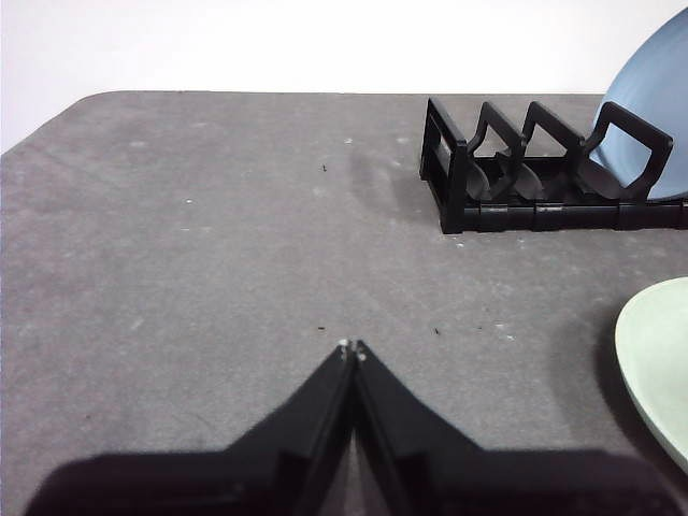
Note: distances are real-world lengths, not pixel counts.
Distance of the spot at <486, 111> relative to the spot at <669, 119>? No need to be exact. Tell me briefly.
approx 163mm

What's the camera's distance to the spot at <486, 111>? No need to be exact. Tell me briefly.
Close to 460mm.

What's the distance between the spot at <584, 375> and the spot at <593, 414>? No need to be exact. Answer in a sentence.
The distance is about 27mm.

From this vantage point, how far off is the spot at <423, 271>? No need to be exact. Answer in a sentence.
Its depth is about 355mm.

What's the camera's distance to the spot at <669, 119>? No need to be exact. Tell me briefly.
446mm or so.

